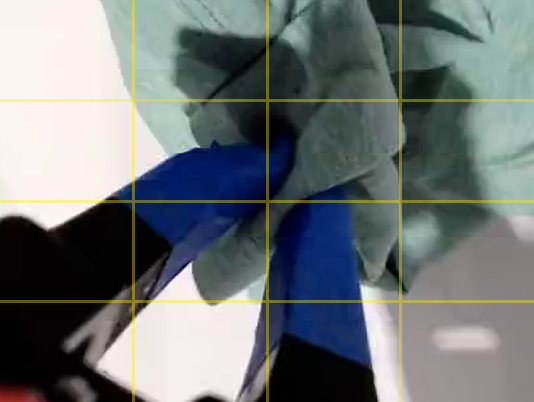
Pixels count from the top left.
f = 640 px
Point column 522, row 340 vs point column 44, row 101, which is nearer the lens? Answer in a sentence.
Of point column 522, row 340 and point column 44, row 101, the shallower in depth is point column 522, row 340.

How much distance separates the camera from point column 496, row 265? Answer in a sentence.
Point column 496, row 265 has a depth from the camera of 0.219 metres.

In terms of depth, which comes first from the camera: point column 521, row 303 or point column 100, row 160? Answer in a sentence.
Comparing point column 521, row 303 and point column 100, row 160, the smaller distance from the camera belongs to point column 521, row 303.

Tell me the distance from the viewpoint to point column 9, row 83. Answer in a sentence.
From the lens, point column 9, row 83 is about 0.281 metres away.

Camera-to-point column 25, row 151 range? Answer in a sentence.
From the lens, point column 25, row 151 is about 0.294 metres away.

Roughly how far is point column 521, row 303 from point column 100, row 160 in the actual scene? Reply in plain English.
Straight-line distance, point column 521, row 303 to point column 100, row 160: 0.176 metres.

